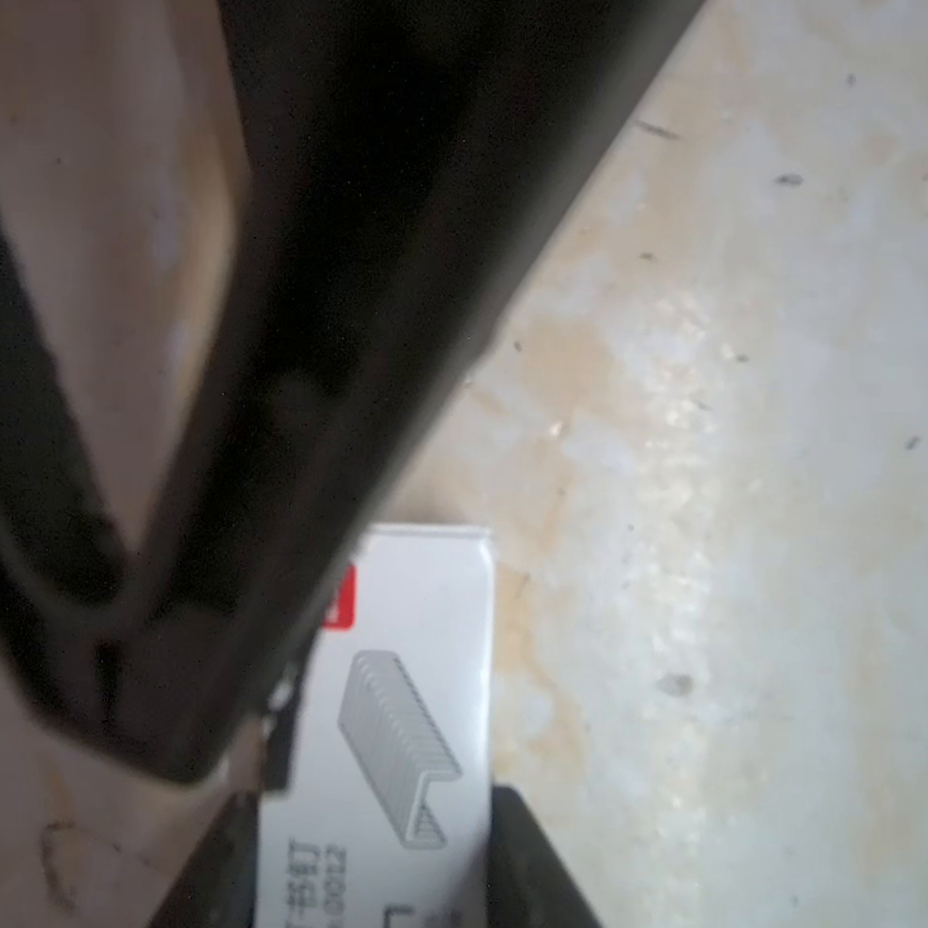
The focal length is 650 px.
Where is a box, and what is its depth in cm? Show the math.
Location: (392, 678)
Endpoints: (293, 760), (489, 767)
Span in pixels = √((489 - 293)² + (767 - 760)²) = 196 px
Real span ≈ 2.5 cm
Distance = focal length · real span / span in pixels = 650 · 2.5 / 196 = 8.3 cm
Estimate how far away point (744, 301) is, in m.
0.102
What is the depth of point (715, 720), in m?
0.099
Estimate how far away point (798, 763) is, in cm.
9.8
